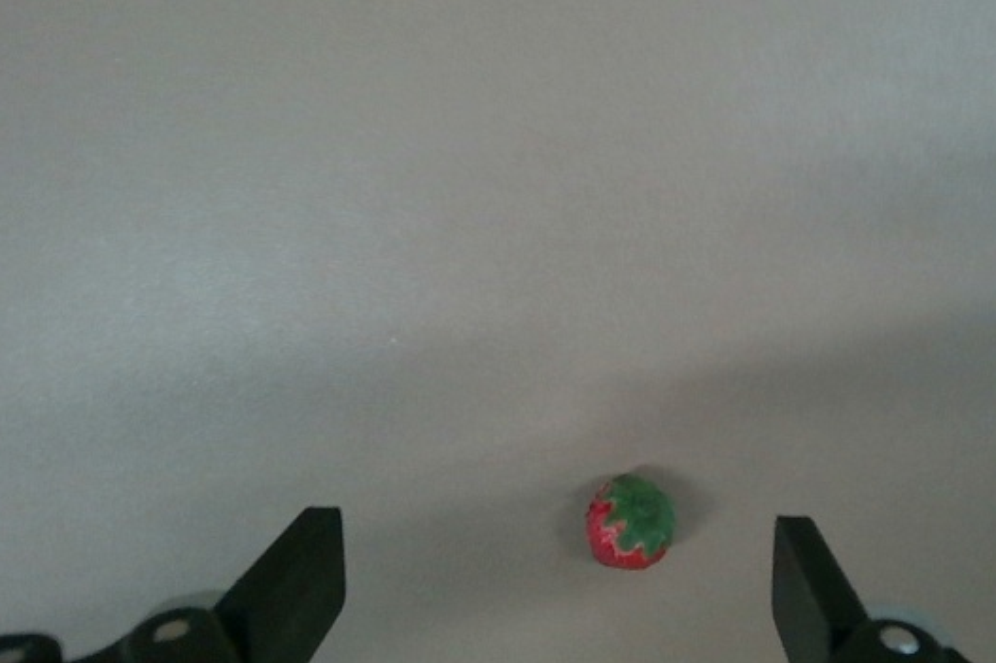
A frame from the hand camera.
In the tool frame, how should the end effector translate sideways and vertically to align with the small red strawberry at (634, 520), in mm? Right: 20 millimeters, down: 27 millimeters
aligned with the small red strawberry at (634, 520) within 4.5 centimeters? Yes
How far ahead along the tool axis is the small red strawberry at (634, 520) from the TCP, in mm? Roughly 82 millimeters
